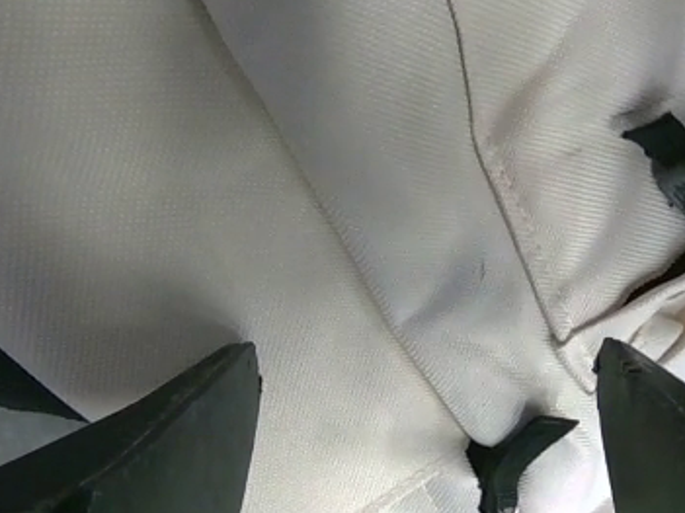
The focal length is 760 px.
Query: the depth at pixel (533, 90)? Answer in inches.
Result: around 5.3 inches
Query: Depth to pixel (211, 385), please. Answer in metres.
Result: around 0.123 metres
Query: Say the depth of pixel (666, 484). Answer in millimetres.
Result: around 100 millimetres
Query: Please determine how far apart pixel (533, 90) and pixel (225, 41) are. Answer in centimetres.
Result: around 5.5 centimetres
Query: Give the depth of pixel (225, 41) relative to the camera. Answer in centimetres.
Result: around 11.6 centimetres
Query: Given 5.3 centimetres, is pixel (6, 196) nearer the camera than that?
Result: no
